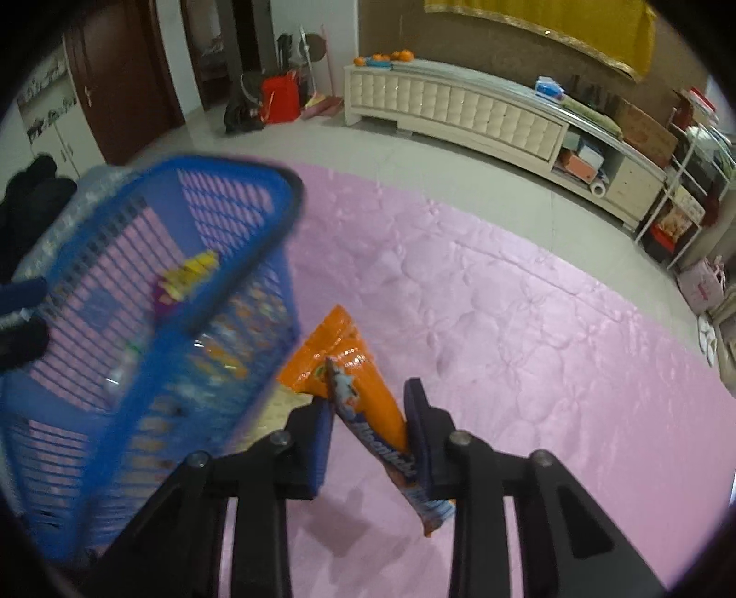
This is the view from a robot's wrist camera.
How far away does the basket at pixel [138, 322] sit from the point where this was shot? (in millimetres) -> 197 mm
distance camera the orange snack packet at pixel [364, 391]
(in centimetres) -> 9.7 cm
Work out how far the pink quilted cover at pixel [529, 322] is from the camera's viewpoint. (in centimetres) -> 22.5 cm
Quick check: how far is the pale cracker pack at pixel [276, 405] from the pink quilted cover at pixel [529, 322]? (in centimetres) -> 22.0 cm
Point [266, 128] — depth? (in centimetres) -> 137.7 cm
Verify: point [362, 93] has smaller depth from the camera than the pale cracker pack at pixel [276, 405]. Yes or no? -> No
